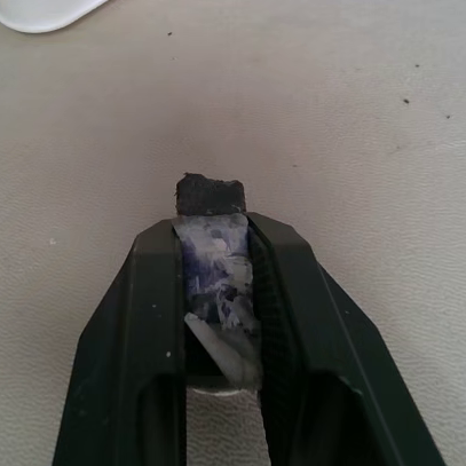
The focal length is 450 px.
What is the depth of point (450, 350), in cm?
9.0
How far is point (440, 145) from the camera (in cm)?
11.7
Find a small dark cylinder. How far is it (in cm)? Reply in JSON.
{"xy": [212, 196], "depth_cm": 9.4}
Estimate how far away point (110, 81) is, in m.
0.14
